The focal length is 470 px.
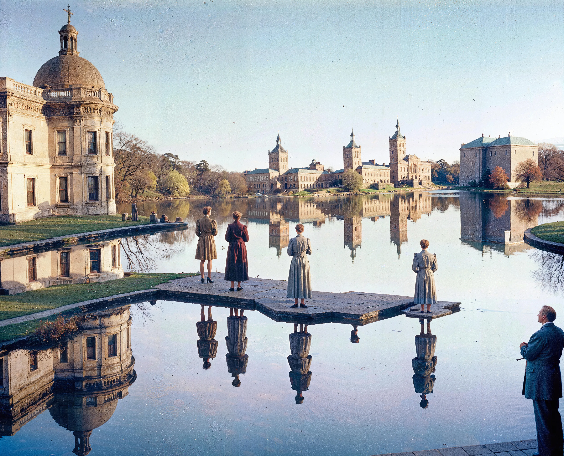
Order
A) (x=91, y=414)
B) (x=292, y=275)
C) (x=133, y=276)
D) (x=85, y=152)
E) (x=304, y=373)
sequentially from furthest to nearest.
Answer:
1. (x=85, y=152)
2. (x=133, y=276)
3. (x=292, y=275)
4. (x=304, y=373)
5. (x=91, y=414)

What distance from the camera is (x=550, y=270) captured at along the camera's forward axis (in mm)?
14266

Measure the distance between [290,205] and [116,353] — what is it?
56.4 meters

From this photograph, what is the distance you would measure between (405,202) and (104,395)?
61824 mm

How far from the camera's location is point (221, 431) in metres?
4.89

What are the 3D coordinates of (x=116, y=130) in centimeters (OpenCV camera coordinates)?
(-2003, -1182, 5678)

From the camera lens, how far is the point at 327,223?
3291 cm

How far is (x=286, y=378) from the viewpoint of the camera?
244 inches

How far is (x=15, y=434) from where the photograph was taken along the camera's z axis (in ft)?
16.0

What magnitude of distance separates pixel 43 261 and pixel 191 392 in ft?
39.7

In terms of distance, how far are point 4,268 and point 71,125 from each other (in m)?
21.8

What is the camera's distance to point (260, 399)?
18.4 ft

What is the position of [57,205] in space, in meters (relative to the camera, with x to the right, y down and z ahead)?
(-15.87, -1.62, 33.16)

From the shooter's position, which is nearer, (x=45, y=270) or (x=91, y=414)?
(x=91, y=414)

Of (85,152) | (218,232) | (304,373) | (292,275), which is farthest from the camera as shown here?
(85,152)

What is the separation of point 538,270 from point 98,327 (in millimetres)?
12605

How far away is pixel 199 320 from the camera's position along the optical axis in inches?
353

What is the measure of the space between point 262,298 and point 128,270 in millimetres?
7440

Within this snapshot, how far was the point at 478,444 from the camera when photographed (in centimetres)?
467

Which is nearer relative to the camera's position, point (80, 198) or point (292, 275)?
point (292, 275)

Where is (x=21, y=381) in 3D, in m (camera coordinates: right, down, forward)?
(-3.32, 1.95, 5.97)

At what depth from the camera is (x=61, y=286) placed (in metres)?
11.7

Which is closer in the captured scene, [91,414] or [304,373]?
[91,414]
